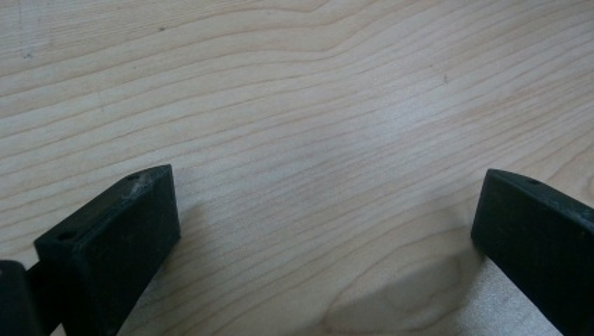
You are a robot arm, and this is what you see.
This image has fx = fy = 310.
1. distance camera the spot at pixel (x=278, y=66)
The spot at pixel (x=278, y=66) sits about 125 millimetres away.
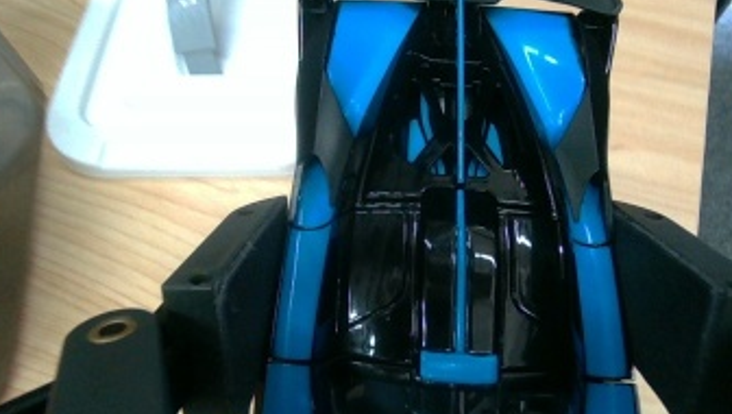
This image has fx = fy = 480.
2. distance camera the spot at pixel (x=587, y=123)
The spot at pixel (x=587, y=123) sits about 85 millimetres away.
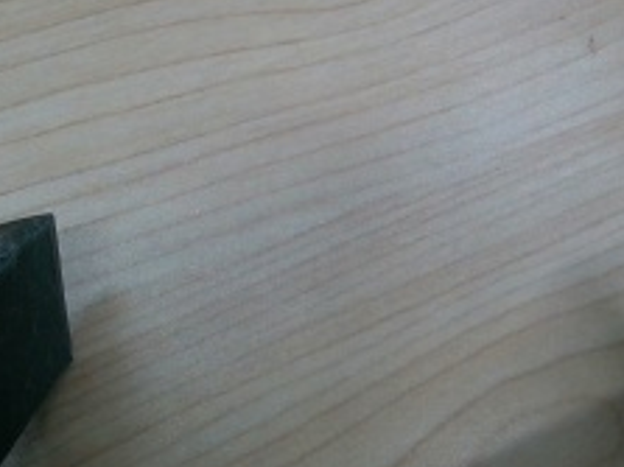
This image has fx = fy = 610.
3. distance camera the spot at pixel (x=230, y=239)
The spot at pixel (x=230, y=239) sits about 105 millimetres away.
